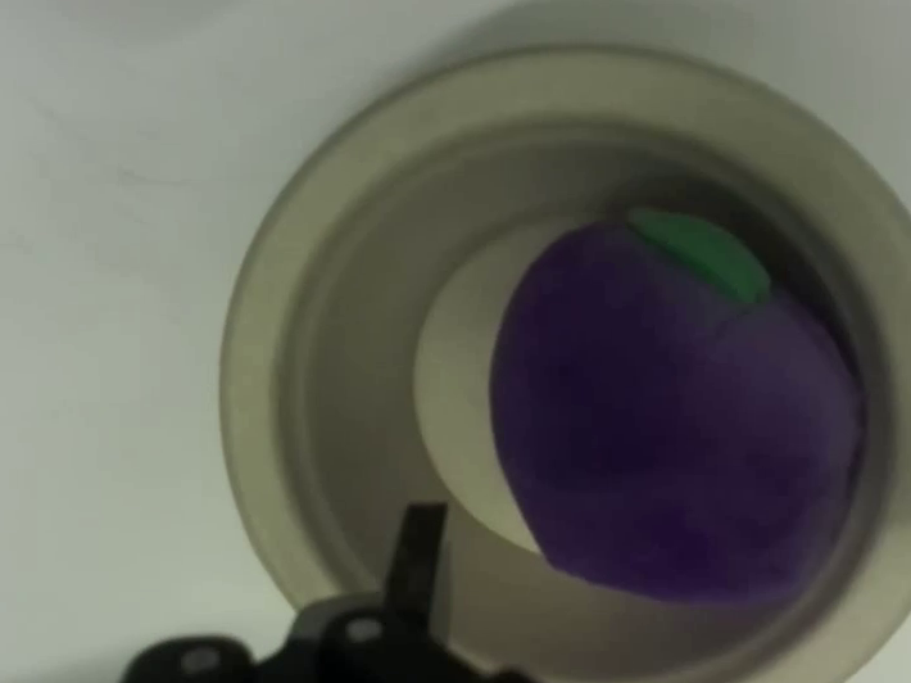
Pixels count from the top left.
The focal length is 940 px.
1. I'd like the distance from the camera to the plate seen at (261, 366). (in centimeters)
21.5 centimeters
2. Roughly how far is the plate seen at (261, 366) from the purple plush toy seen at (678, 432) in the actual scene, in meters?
0.099 meters
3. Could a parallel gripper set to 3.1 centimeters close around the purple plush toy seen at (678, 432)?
Nope
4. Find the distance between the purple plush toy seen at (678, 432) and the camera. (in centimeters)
17.0 centimeters
